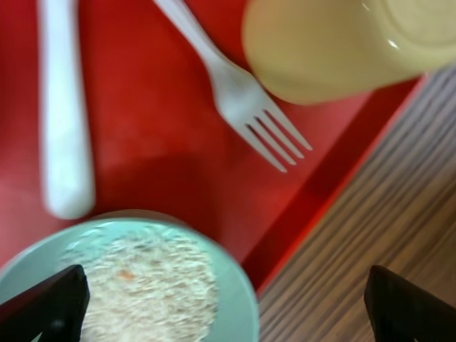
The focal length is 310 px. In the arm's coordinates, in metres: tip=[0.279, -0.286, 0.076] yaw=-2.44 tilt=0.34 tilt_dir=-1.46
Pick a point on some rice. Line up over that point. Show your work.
Rice: at (151, 280)
Going straight down, the gripper lands at: (199, 205)
Gap right in the picture ≈ -0.028 m
Gap up in the picture ≈ -0.039 m
Picture right, in the arm's axes = (cos(yaw), sin(yaw)) = (cos(-2.44), sin(-2.44)) = (-0.764, -0.645)
Picture up, in the arm's axes = (-sin(yaw), cos(yaw)) = (0.645, -0.764)
Move = gap right × picture right + gap up × picture up = -0.028 × (-0.764, -0.645) + (-0.039) × (0.645, -0.764) = (-0.004, 0.048) m
Target = tip + move = (0.279, -0.286) + (-0.004, 0.048) = (0.275, -0.238) m
Distance to move = √((-0.004)² + 0.048²) = 0.048 m
Lined up to begin with (within 0.02 m)? 0.048 ≥ 0.02, so no
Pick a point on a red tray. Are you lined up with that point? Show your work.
Red tray: at (179, 169)
Going straight down, the gripper lands at: (199, 205)
Gap right in the picture ≈ -0.012 m
Gap up in the picture ≈ 0.020 m
Picture right, in the arm's axes = (cos(yaw), sin(yaw)) = (cos(-2.44), sin(-2.44)) = (-0.764, -0.645)
Picture up, in the arm's axes = (-sin(yaw), cos(yaw)) = (0.645, -0.764)
Move = gap right × picture right + gap up × picture up = -0.012 × (-0.764, -0.645) + 0.020 × (0.645, -0.764) = (0.022, -0.008) m
Target = tip + move = (0.279, -0.286) + (0.022, -0.008) = (0.301, -0.294) m
Distance to move = √(0.022² + (-0.008)²) = 0.023 m
Lined up (within 0.02 m)? 0.023 ≥ 0.02, so no
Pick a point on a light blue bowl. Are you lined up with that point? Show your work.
Light blue bowl: at (31, 266)
Going straight down, the gripper lands at: (199, 205)
Gap right in the picture ≈ -0.080 m
Gap up in the picture ≈ -0.019 m
Picture right, in the arm's axes = (cos(yaw), sin(yaw)) = (cos(-2.44), sin(-2.44)) = (-0.764, -0.645)
Picture up, in the arm's axes = (-sin(yaw), cos(yaw)) = (0.645, -0.764)
Move = gap right × picture right + gap up × picture up = -0.080 × (-0.764, -0.645) + (-0.019) × (0.645, -0.764) = (0.049, 0.066) m
Target = tip + move = (0.279, -0.286) + (0.049, 0.066) = (0.328, -0.220) m
Distance to move = √(0.049² + 0.066²) = 0.082 m
Lined up (within 0.02 m)? 0.082 ≥ 0.02, so no
